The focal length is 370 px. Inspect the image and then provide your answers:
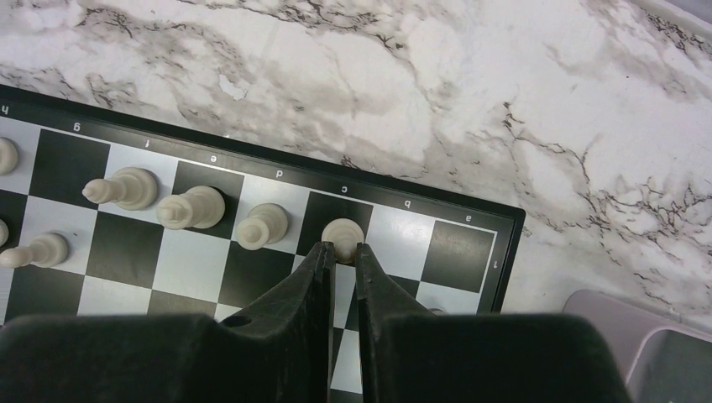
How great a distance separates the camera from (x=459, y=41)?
0.633 feet

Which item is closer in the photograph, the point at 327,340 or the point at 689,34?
the point at 327,340

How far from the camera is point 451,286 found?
0.184 metres

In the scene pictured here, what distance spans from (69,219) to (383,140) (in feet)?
0.513

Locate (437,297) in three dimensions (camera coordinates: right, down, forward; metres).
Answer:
(0.040, 0.047, 0.184)

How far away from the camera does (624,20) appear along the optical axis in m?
0.199

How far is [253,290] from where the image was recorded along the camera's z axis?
17.7cm

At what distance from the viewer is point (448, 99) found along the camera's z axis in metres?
0.195

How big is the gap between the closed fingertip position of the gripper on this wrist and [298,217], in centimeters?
3.8

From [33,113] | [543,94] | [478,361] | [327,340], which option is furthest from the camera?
[543,94]

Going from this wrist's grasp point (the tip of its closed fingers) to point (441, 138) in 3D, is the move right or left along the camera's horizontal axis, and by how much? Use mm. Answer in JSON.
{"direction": "right", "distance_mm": 50}

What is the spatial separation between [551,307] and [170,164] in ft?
0.710

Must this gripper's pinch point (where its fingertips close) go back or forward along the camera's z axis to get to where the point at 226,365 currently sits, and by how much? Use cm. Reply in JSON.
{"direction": "back", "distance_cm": 10.8}

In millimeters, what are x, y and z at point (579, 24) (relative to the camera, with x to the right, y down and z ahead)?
(121, -98, 197)

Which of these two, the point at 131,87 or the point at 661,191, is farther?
the point at 661,191

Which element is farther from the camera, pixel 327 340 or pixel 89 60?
pixel 89 60

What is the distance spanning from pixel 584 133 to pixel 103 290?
26.2cm

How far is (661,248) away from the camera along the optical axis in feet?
0.684

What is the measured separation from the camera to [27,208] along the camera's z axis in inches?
6.60

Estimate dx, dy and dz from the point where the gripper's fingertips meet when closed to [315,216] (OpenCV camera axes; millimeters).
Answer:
(-15, -13, 28)

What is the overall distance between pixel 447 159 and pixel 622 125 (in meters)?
0.102

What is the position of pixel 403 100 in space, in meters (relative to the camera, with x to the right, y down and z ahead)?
(0.024, -0.055, 0.193)

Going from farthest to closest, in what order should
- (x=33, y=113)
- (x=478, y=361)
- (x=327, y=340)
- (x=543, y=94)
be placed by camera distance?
1. (x=543, y=94)
2. (x=33, y=113)
3. (x=327, y=340)
4. (x=478, y=361)

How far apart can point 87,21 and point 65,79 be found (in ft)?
0.102

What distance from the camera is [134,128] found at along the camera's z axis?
0.553 ft

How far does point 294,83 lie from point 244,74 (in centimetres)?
2.6

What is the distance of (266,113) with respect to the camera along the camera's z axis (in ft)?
0.619
